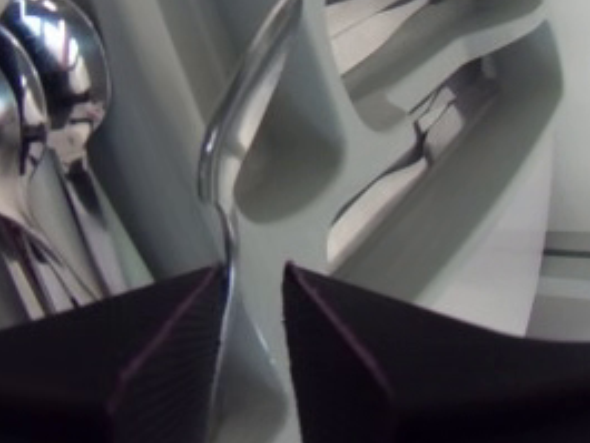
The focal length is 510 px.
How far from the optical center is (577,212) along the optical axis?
688mm

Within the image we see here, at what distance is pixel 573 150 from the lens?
63.3cm

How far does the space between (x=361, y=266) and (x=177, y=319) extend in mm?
152

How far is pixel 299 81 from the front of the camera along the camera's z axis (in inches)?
5.61

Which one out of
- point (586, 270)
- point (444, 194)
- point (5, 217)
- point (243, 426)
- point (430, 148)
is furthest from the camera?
point (586, 270)

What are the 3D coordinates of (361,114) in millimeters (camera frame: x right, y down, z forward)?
(22, -34, 161)

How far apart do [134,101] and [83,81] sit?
0.013 meters

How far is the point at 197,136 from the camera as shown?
11.8cm

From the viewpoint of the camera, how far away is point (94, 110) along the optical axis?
111mm

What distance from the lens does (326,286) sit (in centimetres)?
8.5

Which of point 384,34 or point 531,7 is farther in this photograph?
point 531,7

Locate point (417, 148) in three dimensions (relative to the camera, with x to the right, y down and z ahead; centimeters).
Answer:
(6.2, -3.6, 24.8)

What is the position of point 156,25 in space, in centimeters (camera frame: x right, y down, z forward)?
(-3.2, -4.4, 10.6)

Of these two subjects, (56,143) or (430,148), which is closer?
(56,143)

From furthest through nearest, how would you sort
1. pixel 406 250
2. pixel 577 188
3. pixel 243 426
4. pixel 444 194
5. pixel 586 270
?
pixel 577 188 > pixel 586 270 > pixel 444 194 > pixel 406 250 > pixel 243 426

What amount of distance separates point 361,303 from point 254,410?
0.302 feet

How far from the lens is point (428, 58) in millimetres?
232

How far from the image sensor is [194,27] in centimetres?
14.3

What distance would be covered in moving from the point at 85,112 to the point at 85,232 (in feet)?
0.107

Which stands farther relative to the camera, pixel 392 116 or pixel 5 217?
pixel 392 116

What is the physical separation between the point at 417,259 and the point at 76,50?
0.151 m

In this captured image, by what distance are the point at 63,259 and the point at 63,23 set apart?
0.188 ft

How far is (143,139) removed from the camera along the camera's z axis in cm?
11.7
